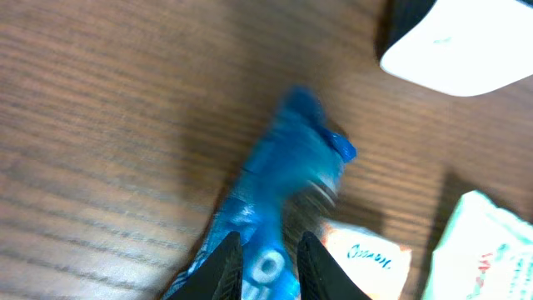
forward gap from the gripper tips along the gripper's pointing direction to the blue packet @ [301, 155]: 5.0 cm
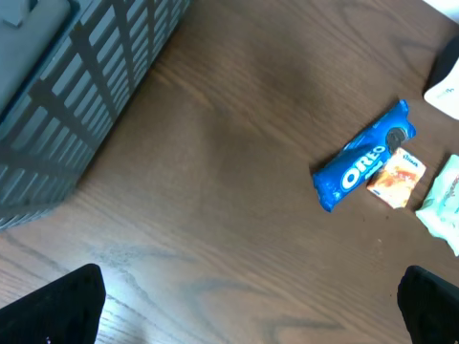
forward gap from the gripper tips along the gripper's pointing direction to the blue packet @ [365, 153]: 31.2 cm
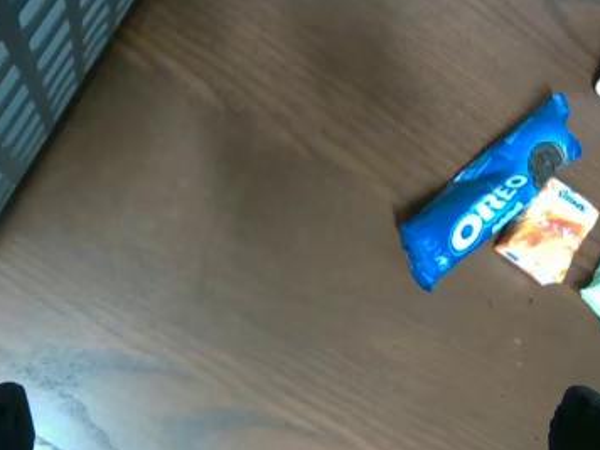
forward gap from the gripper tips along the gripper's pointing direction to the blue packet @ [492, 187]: 31.2 cm
